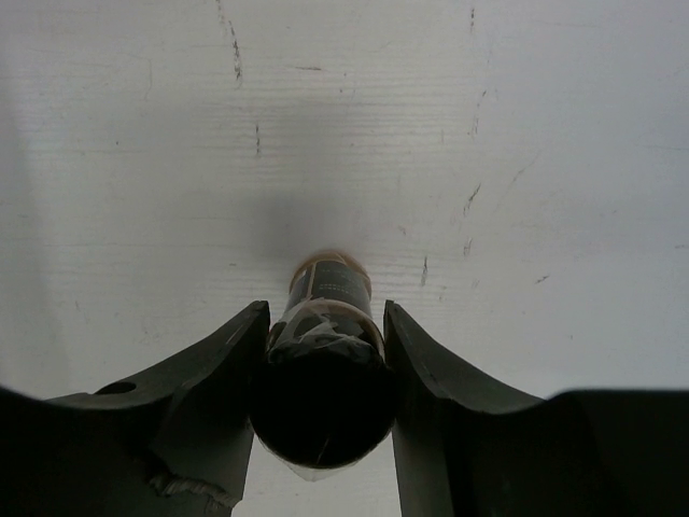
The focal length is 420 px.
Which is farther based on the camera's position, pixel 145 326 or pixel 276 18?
pixel 145 326

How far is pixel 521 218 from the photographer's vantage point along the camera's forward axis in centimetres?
21.3

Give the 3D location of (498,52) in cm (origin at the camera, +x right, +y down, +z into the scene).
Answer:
(7.0, -9.7, 19.0)

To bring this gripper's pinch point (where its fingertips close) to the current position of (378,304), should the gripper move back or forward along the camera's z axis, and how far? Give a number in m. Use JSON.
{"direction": "forward", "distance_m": 0.071}

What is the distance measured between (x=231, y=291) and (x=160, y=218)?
0.049 metres

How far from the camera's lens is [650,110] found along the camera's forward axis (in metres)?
0.202

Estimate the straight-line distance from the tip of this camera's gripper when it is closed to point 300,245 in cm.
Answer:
6.7

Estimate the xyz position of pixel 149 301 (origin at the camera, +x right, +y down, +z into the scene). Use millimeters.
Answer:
(-99, 18, 212)

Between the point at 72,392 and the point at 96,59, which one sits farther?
the point at 72,392

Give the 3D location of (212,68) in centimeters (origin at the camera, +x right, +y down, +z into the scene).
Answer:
(-5.8, -8.6, 18.4)

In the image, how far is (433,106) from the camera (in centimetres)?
19.5

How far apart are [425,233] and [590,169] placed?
0.289ft

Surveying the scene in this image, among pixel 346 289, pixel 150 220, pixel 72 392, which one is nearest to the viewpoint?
pixel 346 289

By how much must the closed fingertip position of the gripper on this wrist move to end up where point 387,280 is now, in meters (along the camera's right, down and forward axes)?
(0.028, -0.009, 0.068)

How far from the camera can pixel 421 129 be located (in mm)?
198

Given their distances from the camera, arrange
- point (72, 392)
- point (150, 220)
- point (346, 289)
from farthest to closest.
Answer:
point (72, 392)
point (150, 220)
point (346, 289)

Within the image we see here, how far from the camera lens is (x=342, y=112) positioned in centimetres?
19.3

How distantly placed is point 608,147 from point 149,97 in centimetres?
21.9

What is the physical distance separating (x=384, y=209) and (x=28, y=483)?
0.594 feet

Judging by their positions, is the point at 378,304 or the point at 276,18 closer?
the point at 276,18

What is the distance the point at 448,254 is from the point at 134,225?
15.6 centimetres

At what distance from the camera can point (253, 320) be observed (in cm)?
12.2

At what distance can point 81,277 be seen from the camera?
20.7 centimetres

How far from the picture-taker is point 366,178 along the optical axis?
202 millimetres

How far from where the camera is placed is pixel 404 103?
194mm

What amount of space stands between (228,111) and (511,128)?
0.133 m

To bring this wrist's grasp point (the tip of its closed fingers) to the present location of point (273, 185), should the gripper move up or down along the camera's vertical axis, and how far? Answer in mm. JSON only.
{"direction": "up", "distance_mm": 54}
